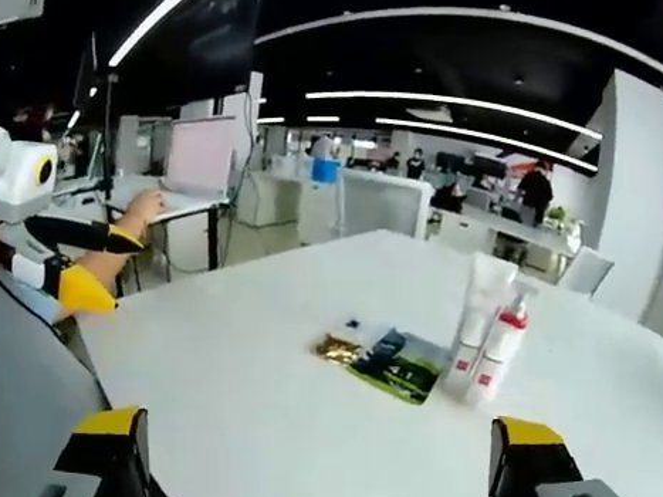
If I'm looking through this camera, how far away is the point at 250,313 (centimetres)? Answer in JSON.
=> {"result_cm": 49.2}
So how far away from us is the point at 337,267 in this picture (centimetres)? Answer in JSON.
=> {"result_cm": 75.6}
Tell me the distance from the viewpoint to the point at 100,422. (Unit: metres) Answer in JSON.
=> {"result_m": 0.066}
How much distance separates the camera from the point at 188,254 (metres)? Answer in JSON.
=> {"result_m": 2.014}
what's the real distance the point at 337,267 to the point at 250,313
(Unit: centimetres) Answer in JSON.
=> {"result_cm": 31.1}
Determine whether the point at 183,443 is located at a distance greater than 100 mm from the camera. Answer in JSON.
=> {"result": true}
